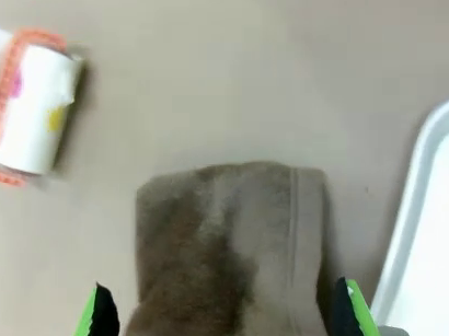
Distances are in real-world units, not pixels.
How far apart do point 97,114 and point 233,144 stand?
0.425 feet

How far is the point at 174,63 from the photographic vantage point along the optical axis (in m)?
0.32

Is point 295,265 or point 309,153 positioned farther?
point 309,153

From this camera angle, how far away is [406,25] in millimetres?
265

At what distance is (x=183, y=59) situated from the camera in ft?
1.04

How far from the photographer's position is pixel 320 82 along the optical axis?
0.919ft

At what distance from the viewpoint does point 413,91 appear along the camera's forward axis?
258 mm

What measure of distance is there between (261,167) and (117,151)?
0.13 meters

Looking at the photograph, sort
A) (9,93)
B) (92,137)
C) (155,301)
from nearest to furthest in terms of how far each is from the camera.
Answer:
(155,301) < (9,93) < (92,137)

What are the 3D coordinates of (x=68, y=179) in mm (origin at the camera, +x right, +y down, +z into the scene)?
(-139, 11, 340)

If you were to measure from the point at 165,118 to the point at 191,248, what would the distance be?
10.6cm

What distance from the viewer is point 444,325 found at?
0.23m

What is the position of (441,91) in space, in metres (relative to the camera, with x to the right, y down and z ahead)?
(0.154, -0.054, 0.251)

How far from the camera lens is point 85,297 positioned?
31.9 centimetres

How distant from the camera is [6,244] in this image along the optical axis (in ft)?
1.17

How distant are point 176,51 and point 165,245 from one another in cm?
15.8

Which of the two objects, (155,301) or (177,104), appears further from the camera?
(177,104)

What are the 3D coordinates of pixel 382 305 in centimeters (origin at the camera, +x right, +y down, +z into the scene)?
(9.7, 8.4, 22.2)

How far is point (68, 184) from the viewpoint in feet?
1.11

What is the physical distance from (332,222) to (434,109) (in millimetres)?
107

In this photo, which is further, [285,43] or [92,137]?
[92,137]

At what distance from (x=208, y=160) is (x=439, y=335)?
0.21 meters

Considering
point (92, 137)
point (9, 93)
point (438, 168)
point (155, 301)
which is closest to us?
point (438, 168)
